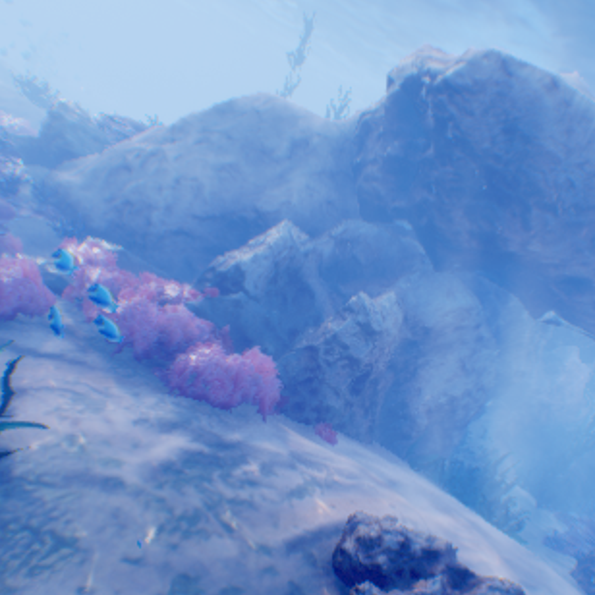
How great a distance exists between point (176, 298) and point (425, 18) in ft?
74.6

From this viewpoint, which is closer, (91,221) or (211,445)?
(211,445)

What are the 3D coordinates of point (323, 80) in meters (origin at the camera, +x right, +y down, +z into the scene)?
(3.42, -25.23, 75.66)

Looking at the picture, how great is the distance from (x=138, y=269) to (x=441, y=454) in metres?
7.69

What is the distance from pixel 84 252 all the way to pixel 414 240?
6.87 metres

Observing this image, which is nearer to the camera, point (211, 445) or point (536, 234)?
point (211, 445)

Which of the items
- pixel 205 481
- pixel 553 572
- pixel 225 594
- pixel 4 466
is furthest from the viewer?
pixel 553 572

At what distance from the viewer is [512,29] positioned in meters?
23.2

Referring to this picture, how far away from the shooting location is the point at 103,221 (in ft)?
43.1

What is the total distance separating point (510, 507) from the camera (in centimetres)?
1515

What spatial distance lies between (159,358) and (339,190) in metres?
6.39

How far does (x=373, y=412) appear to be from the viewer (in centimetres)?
1173

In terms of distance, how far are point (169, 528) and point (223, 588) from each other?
83cm

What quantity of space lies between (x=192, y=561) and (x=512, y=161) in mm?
8665

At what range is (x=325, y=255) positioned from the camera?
12276mm

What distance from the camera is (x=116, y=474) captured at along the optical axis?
6403 mm

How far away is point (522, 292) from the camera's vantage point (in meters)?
13.1

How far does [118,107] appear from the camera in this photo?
64.9 metres

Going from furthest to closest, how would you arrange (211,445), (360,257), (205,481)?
(360,257) → (211,445) → (205,481)

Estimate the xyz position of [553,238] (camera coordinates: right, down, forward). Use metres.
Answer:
(4.79, -1.07, 11.29)

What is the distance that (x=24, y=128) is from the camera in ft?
67.3

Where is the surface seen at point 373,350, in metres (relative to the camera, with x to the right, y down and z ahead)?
(1.37, 0.96, 10.72)

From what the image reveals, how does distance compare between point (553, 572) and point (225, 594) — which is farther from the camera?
point (553, 572)
